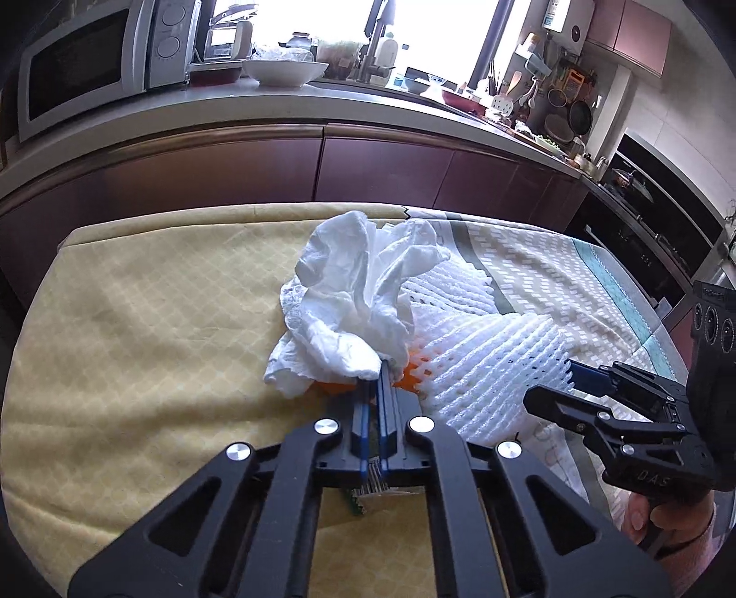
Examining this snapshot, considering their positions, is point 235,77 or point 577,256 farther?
point 235,77

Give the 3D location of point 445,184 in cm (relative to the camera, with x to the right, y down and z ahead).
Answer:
(19.3, -29.4, 67.6)

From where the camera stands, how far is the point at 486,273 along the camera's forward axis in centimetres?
27.4

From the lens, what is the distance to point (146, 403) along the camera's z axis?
0.369 feet

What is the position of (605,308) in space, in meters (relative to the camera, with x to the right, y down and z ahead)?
(0.338, 0.015, 0.305)

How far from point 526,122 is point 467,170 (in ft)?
3.862

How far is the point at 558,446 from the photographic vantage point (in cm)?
15.6

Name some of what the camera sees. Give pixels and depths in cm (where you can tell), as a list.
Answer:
- kitchen counter (276,106): 35.1 cm
- oven (625,249)
- microwave (92,60)
- crumpled white tissue (350,304): 12.9 cm

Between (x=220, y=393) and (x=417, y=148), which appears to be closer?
(x=220, y=393)

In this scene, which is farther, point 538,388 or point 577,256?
point 577,256

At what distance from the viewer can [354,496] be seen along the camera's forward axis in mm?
116

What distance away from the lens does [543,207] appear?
1083mm

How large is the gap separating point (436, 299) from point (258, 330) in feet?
0.423

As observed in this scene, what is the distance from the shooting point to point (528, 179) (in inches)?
34.05

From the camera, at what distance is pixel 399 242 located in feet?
0.484

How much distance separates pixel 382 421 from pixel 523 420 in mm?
115

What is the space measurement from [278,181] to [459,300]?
39.0 centimetres

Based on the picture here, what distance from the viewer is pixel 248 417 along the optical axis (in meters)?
0.130
